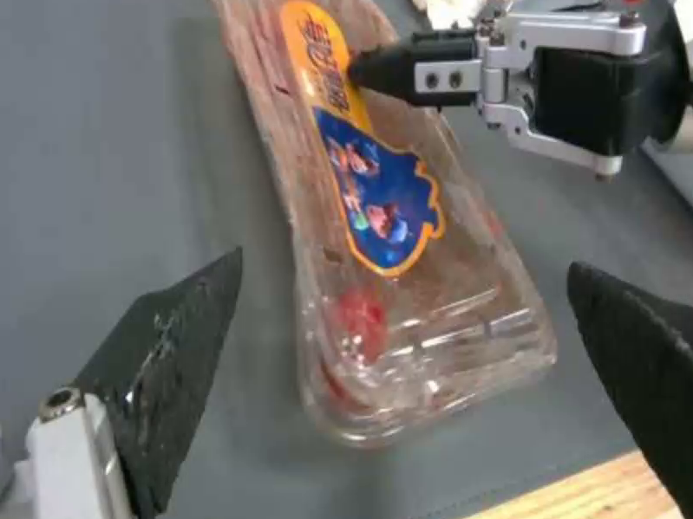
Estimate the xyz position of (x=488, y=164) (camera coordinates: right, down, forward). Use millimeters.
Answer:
(95, -48, 276)

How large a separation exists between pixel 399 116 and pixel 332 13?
58mm

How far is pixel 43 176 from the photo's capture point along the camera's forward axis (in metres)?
0.160

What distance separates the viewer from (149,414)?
83 millimetres

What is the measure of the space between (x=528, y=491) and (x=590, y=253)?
0.502ft

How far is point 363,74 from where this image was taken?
0.636ft

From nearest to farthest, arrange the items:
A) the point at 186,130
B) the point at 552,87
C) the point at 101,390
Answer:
the point at 101,390
the point at 552,87
the point at 186,130

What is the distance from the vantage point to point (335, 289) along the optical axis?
0.457ft

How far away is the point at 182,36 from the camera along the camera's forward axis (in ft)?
0.764

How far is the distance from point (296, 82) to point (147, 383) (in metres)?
0.126

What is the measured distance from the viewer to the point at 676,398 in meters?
0.079

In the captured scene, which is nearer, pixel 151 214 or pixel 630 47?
pixel 630 47

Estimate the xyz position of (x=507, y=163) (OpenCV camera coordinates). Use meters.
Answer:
(0.111, -0.050, 0.286)

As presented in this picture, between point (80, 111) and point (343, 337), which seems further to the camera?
point (80, 111)

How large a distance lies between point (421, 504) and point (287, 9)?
0.174 metres

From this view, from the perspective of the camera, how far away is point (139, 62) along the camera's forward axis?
210 millimetres

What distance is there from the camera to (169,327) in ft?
0.299

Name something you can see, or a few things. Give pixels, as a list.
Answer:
- clear clamshell tray [388,247]
